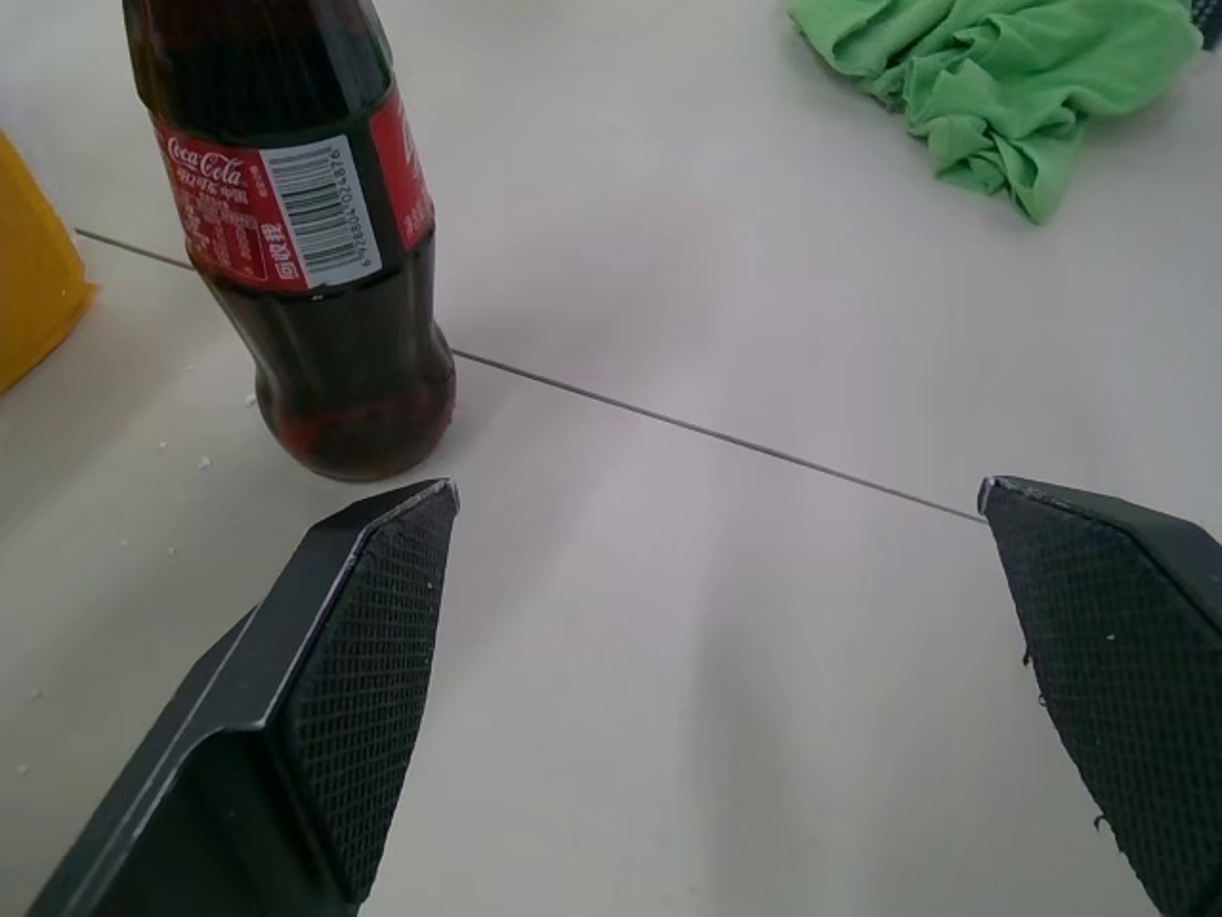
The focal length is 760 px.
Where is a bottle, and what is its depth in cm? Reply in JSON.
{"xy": [270, 96], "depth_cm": 14.2}
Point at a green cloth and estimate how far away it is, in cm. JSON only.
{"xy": [999, 81], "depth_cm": 37.5}
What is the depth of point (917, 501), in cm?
25.3
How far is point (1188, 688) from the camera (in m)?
0.06
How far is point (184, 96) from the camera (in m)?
0.14
